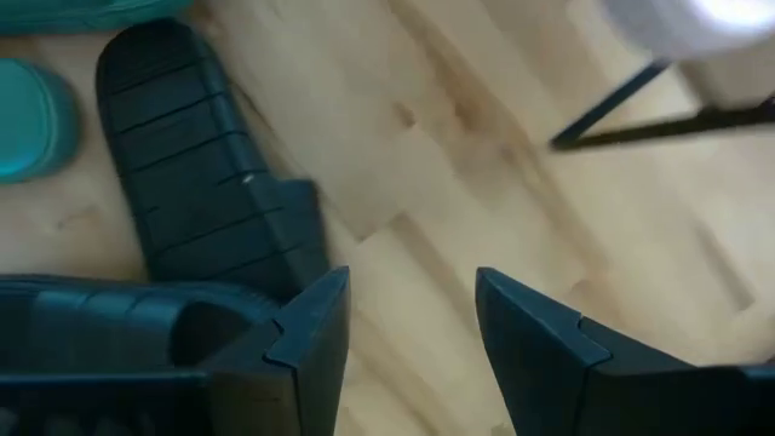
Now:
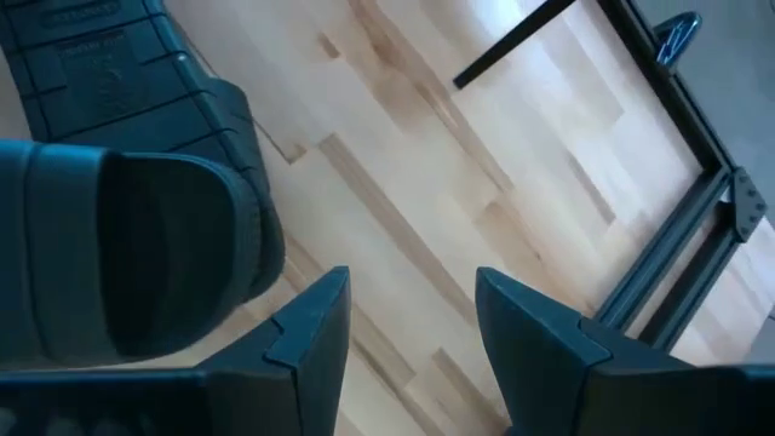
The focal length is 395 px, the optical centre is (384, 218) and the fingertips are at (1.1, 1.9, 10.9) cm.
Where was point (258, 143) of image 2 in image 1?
[325, 229]
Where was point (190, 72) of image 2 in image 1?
[255, 194]
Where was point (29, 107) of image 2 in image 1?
[138, 224]
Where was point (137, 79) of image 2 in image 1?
[213, 199]
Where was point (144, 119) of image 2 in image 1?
[220, 236]
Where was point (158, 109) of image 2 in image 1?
[230, 227]
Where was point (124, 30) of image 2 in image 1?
[203, 151]
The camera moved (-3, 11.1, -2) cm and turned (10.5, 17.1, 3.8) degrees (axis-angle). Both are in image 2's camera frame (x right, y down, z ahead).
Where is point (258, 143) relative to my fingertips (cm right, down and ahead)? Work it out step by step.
Same point in image 1: (325, 229)
Lens distortion: small
Corrected for the turn = (325, 229) rotated by (-10.5, -17.1, -3.8) degrees = (195, 317)
Shift in y = 317 − 143 = 174 px
Pixels from centre = 317 − 218 = 99 px
Depth = (focal length × move down − pixels from centre × move ahead) / shift = (395 × 11.1 − 99 × (-2)) / 174 = (4384.5 − (-198)) / 174 = 4582.5 / 174 = 26.3 cm
Right of the camera = (x − centre x) × depth / focal length = (258 − 384) × 26.3 / 395 = -8.4 cm
Down from the camera = (y − centre y) × depth / focal length = (143 − 218) × 26.3 / 395 = -5.0 cm
From the fingertips = (right, down, depth) − fingertips = (-8.4, -5.0, 26.3) − (1.1, 1.9, 10.9) = (-9.5, -6.9, 15.4) cm
Between the fingers? no
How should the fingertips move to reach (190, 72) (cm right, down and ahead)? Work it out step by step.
Same point in image 1: (255, 194)
Lens distortion: small
Corrected for the turn = (255, 194) rotated by (-10.5, -17.1, -3.8) degrees = (104, 284)
Shift in y = 284 − 72 = 212 px
Pixels from centre = 284 − 218 = 66 px
Depth = (focal length × move down − pixels from centre × move ahead) / shift = (395 × 11.1 − 66 × (-2)) / 212 = (4384.5 − (-132)) / 212 = 4516.5 / 212 = 21.3 cm
Right of the camera ≈ -10.6 cm
Down from the camera ≈ -8.0 cm
From the fingertips = (right, down, depth) − fingertips = (-10.6, -8.0, 21.3) − (1.1, 1.9, 10.9) = (-11.7, -9.9, 10.4) cm
Between the fingers? no
